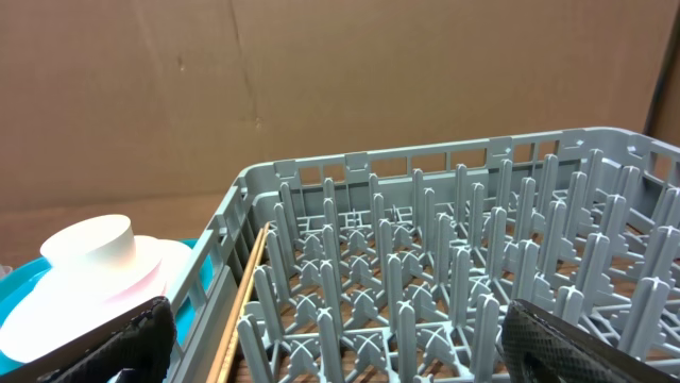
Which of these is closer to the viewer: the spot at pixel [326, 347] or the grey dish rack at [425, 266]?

the spot at pixel [326, 347]

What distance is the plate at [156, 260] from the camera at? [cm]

36.3 cm

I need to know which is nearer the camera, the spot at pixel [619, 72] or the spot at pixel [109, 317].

the spot at pixel [109, 317]

